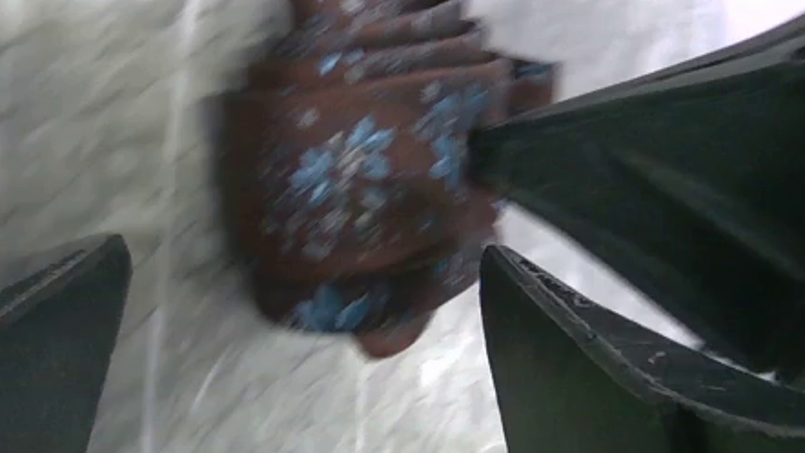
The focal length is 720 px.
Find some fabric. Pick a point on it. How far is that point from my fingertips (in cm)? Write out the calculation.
Where the fingertips would meet: at (296, 258), depth: about 14.9 cm
Fabric: at (361, 224), depth: about 14.8 cm
Ahead = object depth - fingertip depth = 14.8 - 14.9 = -0.1 cm
Right of the fingertips: about 1.3 cm
Down from the fingertips: about -0.7 cm
Total distance = sqrt(ahead^2 + right^2 + down^2) = sqrt((-0.1)^2 + 1.3^2 + (-0.7)^2) = 1.5 cm
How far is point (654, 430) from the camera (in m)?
0.068
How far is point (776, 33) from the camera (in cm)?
15.1
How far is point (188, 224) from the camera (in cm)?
16.8
